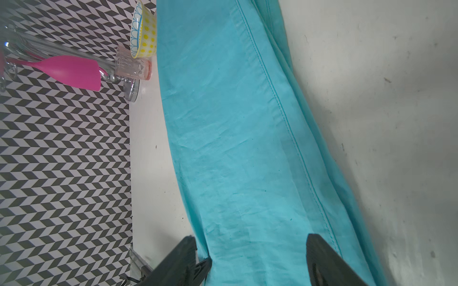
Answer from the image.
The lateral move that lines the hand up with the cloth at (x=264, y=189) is 2.2 centimeters to the right.
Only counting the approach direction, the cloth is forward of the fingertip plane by 6.3 centimeters.
